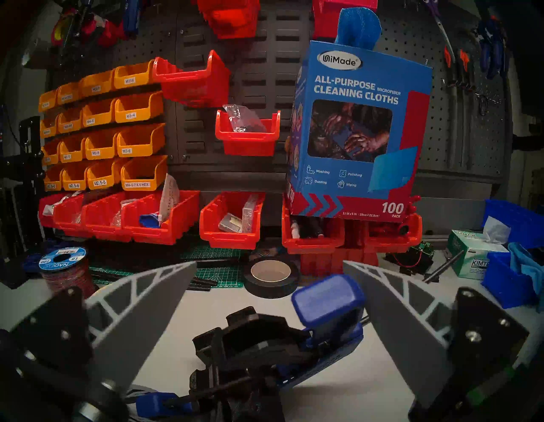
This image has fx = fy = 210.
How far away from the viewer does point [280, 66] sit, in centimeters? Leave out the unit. 43.3
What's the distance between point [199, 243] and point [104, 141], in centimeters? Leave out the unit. 35.9
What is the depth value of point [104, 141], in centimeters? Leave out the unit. 46.3
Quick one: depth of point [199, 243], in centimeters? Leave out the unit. 56.8
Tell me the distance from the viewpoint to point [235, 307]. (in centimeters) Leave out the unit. 34.0
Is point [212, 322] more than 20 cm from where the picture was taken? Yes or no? yes
